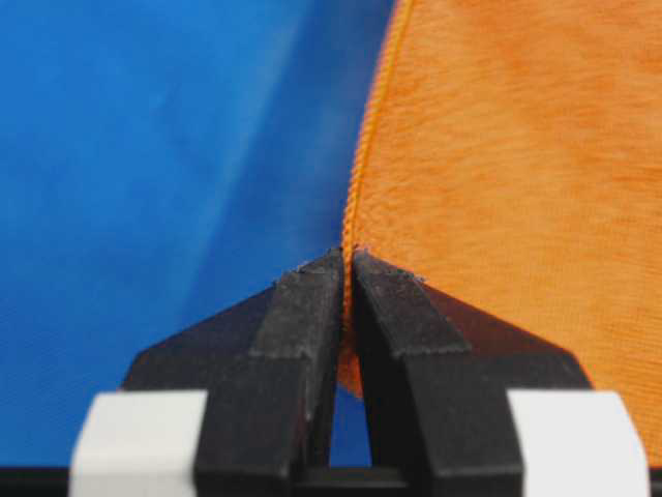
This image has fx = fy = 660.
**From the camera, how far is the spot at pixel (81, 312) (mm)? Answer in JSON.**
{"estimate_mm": 222}

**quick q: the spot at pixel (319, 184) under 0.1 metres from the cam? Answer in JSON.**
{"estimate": false}

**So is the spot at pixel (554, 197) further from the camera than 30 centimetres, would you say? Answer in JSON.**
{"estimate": false}

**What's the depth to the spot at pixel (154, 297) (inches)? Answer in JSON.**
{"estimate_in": 8.7}

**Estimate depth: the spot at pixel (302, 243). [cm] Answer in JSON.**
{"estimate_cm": 22.7}

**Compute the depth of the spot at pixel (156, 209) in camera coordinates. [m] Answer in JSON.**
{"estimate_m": 0.232}

